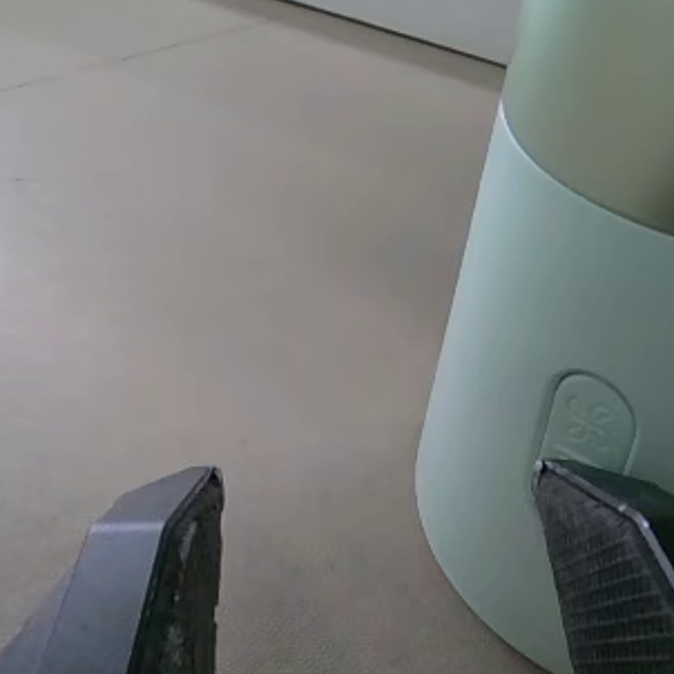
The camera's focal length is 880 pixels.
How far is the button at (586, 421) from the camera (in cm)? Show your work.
Actual span ≈ 1.0 cm
Opposite edges: (550, 413), (635, 433)
Span in the image = √((635 - 550)² + (433 - 413)²) = 87 px
Distance = focal length × actual span / span in the image = 880 × 1.0 / 87 = 10.1 cm
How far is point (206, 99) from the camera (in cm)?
26.9
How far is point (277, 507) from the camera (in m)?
0.14
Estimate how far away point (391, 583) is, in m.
0.13
